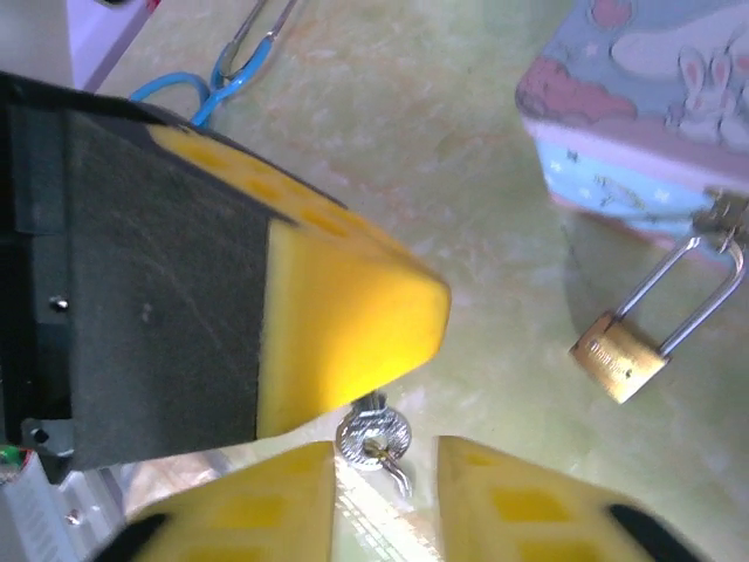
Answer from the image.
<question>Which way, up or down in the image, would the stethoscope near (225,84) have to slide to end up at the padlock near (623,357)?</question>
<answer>down</answer>
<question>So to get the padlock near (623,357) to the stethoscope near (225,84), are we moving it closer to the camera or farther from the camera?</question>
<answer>farther</answer>
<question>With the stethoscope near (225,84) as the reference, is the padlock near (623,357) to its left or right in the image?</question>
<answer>right</answer>
